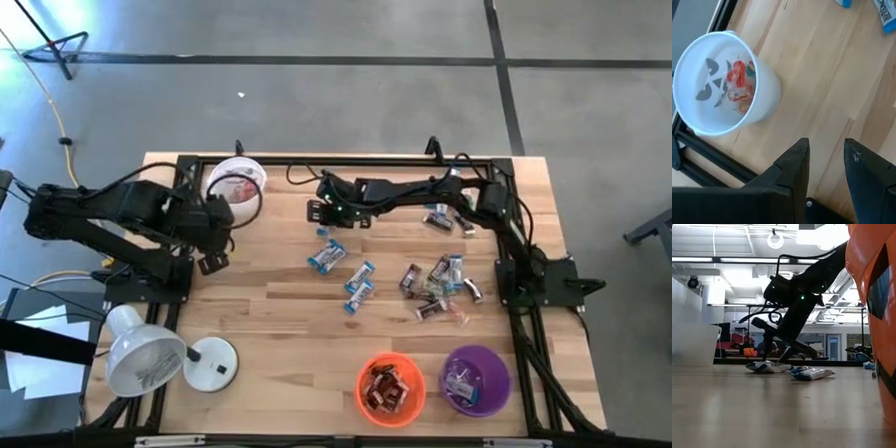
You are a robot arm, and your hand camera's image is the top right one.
In this image, the depth of the white basket at x=722, y=84 is roughly 37.9cm.
For alignment with the white basket at x=722, y=84, the direction of travel is left.
